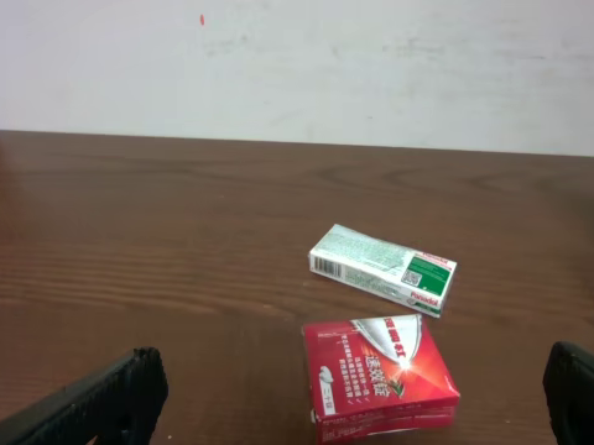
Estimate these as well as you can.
**Question:** Tell me whether the red box at (x=383, y=387) sits left of the fingers.
A) No
B) Yes
**Answer:** A) No

**Question:** For the hand to aim right at the red box at (x=383, y=387), up or down according to its camera?
A) down
B) up
**Answer:** A) down

**Question:** What is the fingertip distance to the white-and-green box at (x=387, y=270)?
A) 23.8 cm
B) 45.9 cm
**Answer:** A) 23.8 cm

**Question:** Estimate how much forward motion is left before the fingertips draw level with the red box at (x=383, y=387).
A) 2.3 cm
B) 9.6 cm
C) 19.6 cm
D) 4.7 cm
**Answer:** B) 9.6 cm

